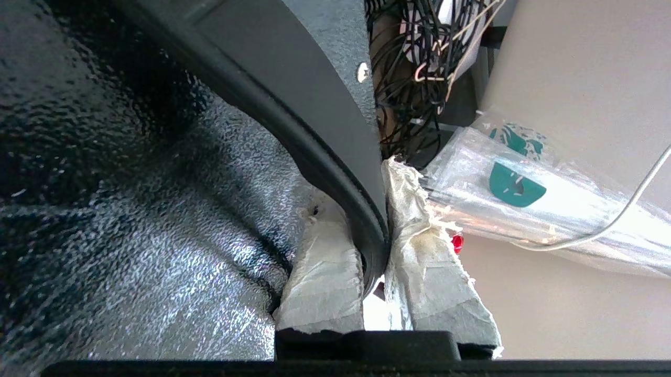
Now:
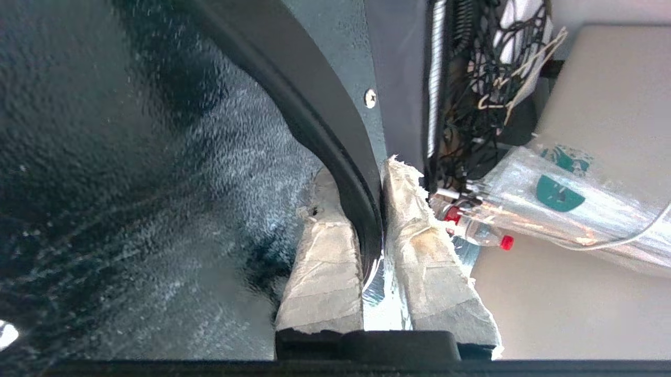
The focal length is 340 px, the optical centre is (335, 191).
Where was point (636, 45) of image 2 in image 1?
[582, 6]
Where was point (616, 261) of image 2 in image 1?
[578, 259]
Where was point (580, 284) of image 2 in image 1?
[539, 288]
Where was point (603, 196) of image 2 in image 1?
[564, 184]
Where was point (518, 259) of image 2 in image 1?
[469, 262]
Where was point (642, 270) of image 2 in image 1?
[606, 268]
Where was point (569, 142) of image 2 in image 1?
[518, 119]
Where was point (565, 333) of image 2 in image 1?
[526, 348]
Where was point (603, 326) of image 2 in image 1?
[566, 336]
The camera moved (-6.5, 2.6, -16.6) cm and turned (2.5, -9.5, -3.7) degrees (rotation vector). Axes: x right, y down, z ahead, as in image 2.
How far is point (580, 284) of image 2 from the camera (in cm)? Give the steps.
In image 1: (539, 288)
Lens distortion: small
Corrected for the turn = (539, 288) rotated by (-2.5, 9.5, 3.7) degrees = (621, 335)
Parallax in y = 335 - 284 = 51 px
Pixels from centre = 335 - 191 = 144 px
Depth = (focal length * move down - pixels from centre * move ahead) / parallax = (340 * 2.6 - 144 * (-16.6)) / 51 = (884 - (-2390.4)) / 51 = 3274.4 / 51 = 64.2 cm
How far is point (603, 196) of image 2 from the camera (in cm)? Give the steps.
In image 1: (564, 184)
Lens distortion: small
Corrected for the turn = (564, 184) rotated by (-2.5, 9.5, 3.7) degrees = (657, 218)
Parallax in x = 657 - 603 = 54 px
Pixels from centre = 657 - 335 = 322 px
Depth = (focal length * move right - pixels from centre * move ahead) / parallax = (340 * (-6.5) - 322 * (-16.6)) / 54 = (-2210 - (-5345.2)) / 54 = 3135.2 / 54 = 58.1 cm
